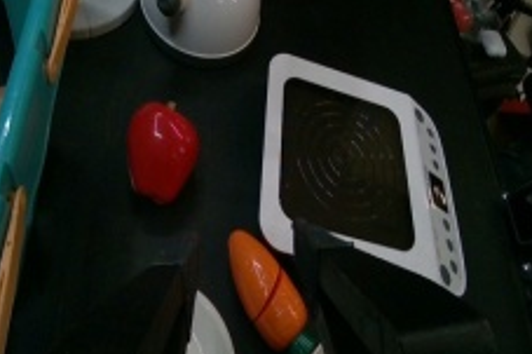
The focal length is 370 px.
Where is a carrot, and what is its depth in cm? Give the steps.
Position in the image: (266, 287)
Edges: (243, 300), (283, 273)
Span in pixels = √((283 − 243)² + (300 − 273)²) = 48 px
Real span ≈ 3.1 cm
Depth = focal length × real span / span in pixels = 370 × 3.1 / 48 = 23.9 cm
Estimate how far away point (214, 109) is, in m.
0.329
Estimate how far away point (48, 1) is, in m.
0.176
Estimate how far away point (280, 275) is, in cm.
24.9
